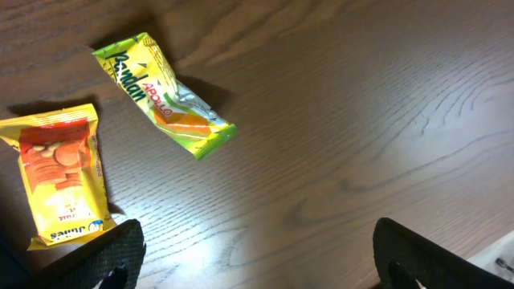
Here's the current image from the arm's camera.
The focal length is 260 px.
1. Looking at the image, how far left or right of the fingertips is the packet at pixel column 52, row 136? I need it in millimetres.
158 millimetres left
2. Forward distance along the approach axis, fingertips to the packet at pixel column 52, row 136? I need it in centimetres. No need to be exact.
around 11 centimetres
